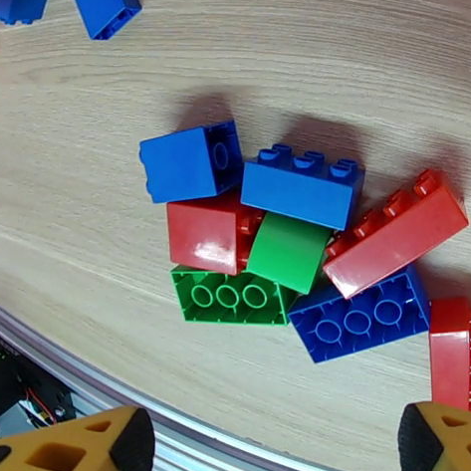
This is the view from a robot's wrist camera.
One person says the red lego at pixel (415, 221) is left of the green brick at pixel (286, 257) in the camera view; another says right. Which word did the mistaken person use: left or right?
Left.

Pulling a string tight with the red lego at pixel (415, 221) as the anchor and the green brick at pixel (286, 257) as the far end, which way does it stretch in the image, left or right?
Left.

